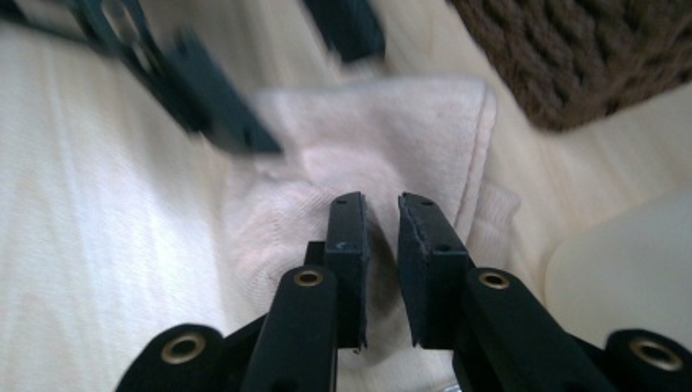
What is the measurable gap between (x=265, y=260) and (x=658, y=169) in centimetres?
16.7

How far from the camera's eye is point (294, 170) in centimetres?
10.3

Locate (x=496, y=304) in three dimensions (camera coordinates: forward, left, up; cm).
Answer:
(5.7, -2.4, -1.7)

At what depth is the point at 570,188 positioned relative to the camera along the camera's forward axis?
143 mm

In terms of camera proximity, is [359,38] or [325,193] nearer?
[325,193]

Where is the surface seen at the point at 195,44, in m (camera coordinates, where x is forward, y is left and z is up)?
(0.085, 0.036, 0.036)

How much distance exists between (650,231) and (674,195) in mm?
23

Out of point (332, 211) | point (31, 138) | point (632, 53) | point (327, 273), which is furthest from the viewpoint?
point (31, 138)

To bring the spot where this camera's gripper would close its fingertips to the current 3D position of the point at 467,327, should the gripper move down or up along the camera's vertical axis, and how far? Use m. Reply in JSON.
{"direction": "down", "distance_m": 0.017}

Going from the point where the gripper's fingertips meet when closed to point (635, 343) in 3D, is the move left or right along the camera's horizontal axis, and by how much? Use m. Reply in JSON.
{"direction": "right", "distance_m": 0.034}

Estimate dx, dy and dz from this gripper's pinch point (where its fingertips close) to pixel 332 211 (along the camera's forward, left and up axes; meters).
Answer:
(-0.028, 0.012, 0.003)

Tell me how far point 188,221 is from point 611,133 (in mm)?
178

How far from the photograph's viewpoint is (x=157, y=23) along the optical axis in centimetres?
15.6

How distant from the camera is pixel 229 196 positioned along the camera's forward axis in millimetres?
116

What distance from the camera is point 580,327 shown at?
4.78 inches

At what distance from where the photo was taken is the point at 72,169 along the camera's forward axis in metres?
0.128

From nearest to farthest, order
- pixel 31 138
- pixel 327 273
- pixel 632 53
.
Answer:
pixel 327 273, pixel 632 53, pixel 31 138

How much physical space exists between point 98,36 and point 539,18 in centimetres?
14.1

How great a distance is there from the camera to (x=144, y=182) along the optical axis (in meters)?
0.129

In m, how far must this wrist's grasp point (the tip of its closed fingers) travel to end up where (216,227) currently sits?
0.056

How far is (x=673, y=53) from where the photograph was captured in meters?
0.117

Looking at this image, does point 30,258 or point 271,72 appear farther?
point 271,72

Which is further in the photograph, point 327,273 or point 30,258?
point 30,258

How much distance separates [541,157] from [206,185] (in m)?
0.134

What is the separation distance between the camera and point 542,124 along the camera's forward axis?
147mm

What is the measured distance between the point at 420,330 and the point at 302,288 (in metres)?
0.025

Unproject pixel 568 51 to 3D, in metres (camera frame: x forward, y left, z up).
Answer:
(0.126, -0.079, 0.051)
